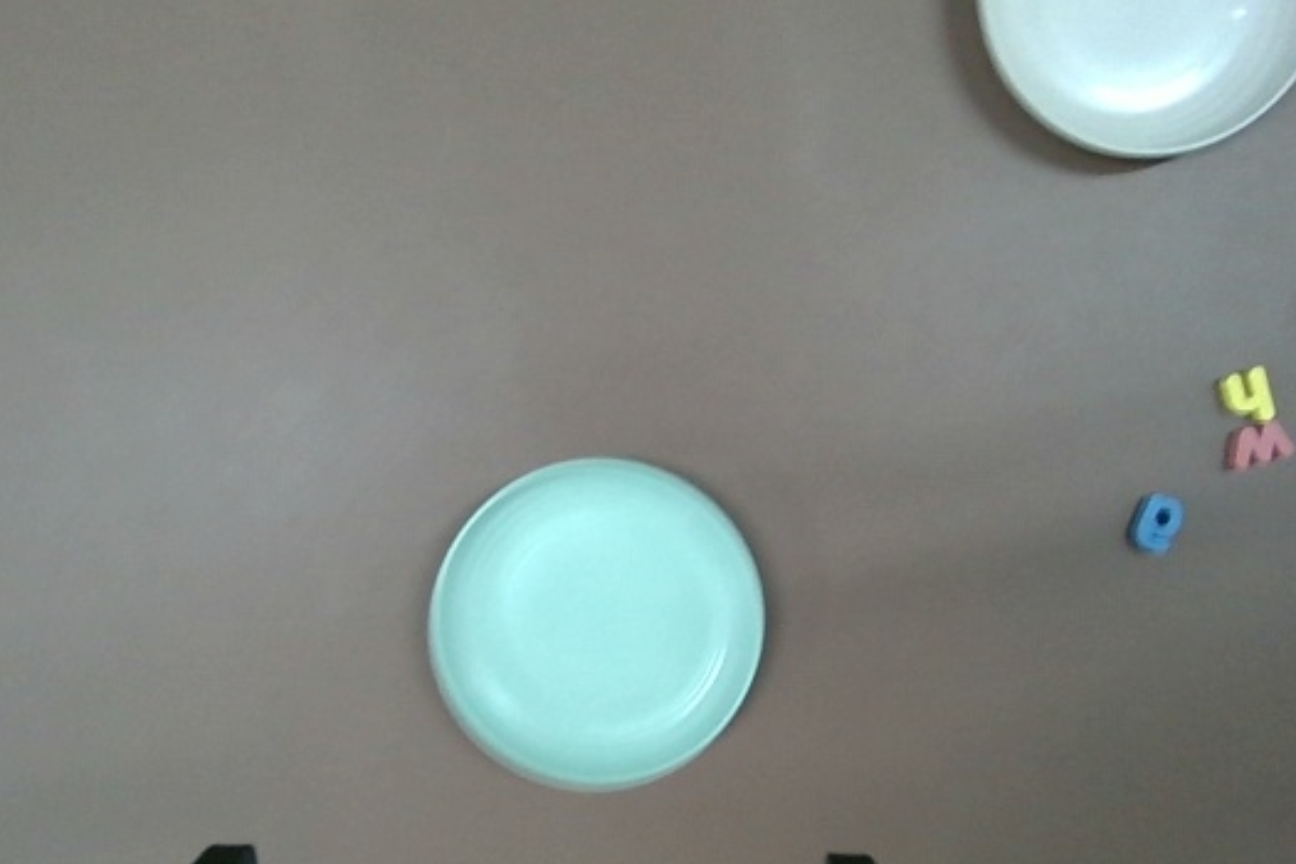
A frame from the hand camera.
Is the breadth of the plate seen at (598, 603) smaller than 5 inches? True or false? False
